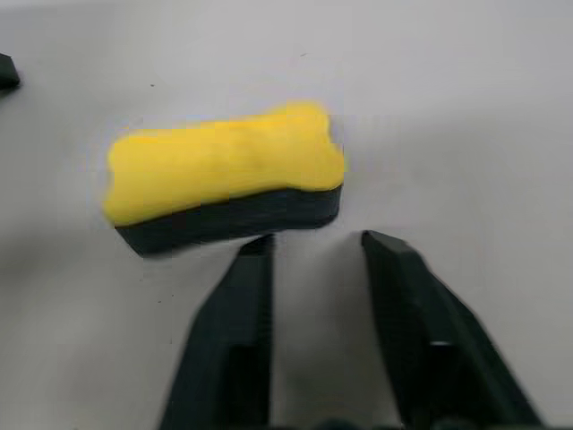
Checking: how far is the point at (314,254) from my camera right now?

~102 mm

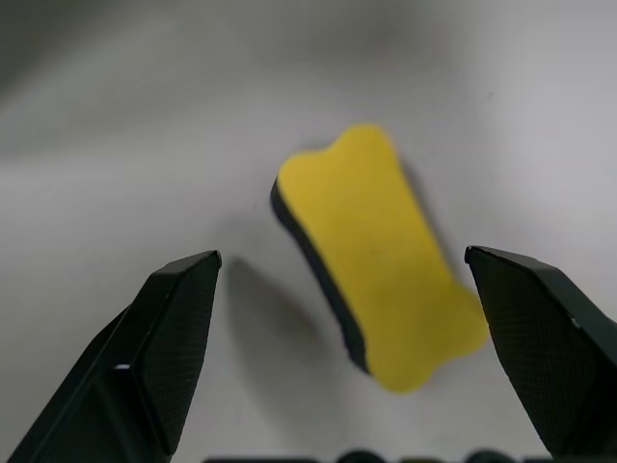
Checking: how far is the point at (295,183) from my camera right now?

~101 mm

